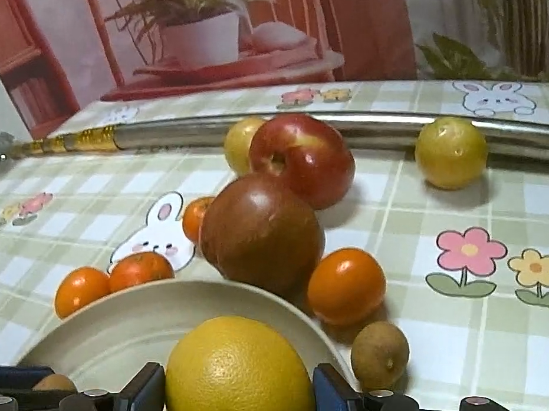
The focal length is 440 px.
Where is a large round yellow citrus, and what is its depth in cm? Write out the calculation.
Location: (237, 388)
Edges: (165, 394), (312, 394)
Size in pixels = 312 - 165 = 147 px
Physical size: about 4.7 cm
Depth = focal length * physical size / size in pixels = 440 * 4.7 / 147 = 14.1 cm
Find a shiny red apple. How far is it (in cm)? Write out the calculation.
Location: (296, 149)
Edges: (259, 128), (350, 184)
Size in pixels = sqrt((350 - 259)^2 + (184 - 128)^2) = 107 px
Physical size: about 7.1 cm
Depth = focal length * physical size / size in pixels = 440 * 7.1 / 107 = 29.2 cm
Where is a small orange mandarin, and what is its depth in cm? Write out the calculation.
Location: (349, 282)
Edges: (322, 259), (369, 315)
Size in pixels = sqrt((369 - 322)^2 + (315 - 259)^2) = 73 px
Physical size: about 3.6 cm
Depth = focal length * physical size / size in pixels = 440 * 3.6 / 73 = 21.7 cm
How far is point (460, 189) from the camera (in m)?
0.27
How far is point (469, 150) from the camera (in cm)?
24.3
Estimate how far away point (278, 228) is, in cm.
21.9
